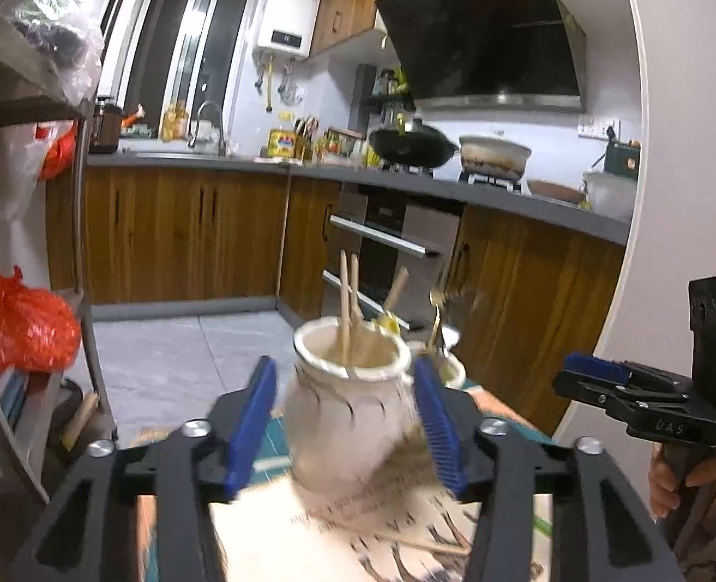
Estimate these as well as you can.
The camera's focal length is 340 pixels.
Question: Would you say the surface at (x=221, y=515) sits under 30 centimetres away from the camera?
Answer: Yes.

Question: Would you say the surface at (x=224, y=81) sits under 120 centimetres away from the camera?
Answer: No.

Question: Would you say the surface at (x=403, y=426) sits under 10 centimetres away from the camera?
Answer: No.

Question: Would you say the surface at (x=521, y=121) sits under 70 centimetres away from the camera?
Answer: No.

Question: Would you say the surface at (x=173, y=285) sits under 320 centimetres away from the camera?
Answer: Yes.

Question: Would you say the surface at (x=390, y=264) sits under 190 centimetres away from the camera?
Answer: Yes.

